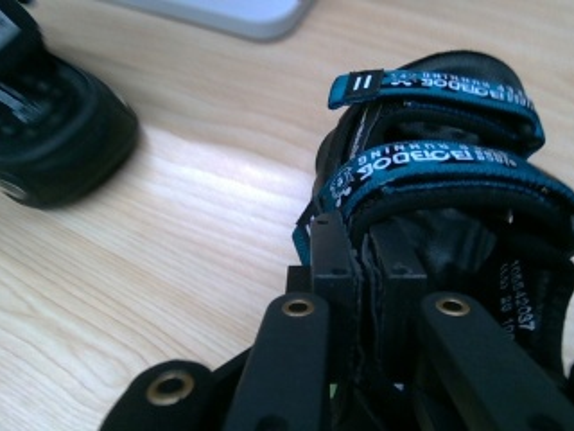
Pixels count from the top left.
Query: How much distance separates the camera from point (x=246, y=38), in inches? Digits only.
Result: 9.8
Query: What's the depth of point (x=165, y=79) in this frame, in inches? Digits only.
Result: 9.4
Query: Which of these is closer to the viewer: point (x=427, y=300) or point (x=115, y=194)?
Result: point (x=427, y=300)
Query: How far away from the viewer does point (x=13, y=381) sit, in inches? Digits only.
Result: 6.5
